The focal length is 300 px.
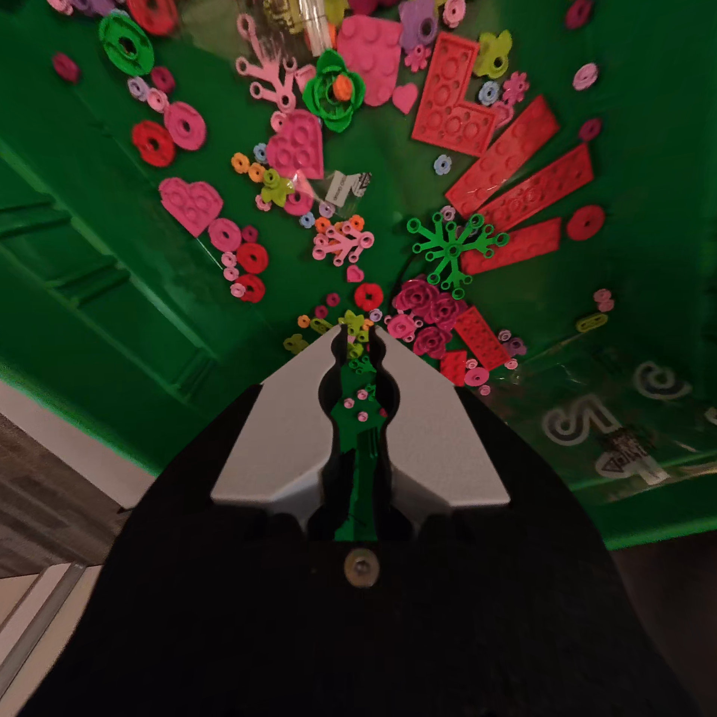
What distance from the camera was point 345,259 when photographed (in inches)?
6.28

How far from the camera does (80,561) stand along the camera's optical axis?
6.582 feet

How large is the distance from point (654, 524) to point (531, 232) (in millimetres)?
139

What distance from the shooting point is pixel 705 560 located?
11.61 inches

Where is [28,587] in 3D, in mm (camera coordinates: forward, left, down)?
(2021, 2214, 1537)

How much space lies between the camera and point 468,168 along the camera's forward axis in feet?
0.445

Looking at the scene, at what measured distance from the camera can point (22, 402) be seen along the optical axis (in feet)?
0.717

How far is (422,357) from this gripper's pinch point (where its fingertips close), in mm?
60

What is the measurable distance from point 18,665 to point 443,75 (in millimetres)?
3008

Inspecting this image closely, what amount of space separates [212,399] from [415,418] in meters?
0.091

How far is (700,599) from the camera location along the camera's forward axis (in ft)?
0.953

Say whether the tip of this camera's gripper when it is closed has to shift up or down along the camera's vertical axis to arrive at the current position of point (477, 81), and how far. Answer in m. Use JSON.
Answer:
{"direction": "up", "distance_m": 0.096}

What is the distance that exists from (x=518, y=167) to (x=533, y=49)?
3.8cm

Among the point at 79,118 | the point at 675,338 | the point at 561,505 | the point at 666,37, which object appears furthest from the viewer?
the point at 675,338

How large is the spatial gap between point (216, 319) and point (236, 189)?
6.2 centimetres

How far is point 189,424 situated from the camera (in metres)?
0.116

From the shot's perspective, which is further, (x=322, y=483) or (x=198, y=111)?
(x=198, y=111)

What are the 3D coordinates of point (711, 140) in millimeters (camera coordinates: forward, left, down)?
(94, -111, -68)

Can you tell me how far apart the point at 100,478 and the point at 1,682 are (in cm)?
261.9

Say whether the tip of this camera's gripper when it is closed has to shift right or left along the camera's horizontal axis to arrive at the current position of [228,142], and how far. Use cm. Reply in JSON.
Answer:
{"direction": "left", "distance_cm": 5.7}

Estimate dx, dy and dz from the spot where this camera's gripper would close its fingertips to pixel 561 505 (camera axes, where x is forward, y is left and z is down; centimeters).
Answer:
(-8.9, -4.2, 4.6)

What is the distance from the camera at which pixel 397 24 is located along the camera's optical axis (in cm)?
10.9

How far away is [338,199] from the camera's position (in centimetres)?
13.8

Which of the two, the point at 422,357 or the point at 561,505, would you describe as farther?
the point at 422,357

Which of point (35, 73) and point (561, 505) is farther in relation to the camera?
point (35, 73)

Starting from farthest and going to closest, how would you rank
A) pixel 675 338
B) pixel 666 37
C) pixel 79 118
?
pixel 675 338, pixel 79 118, pixel 666 37

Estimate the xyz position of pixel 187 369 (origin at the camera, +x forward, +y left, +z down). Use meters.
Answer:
(0.123, 0.070, 0.005)
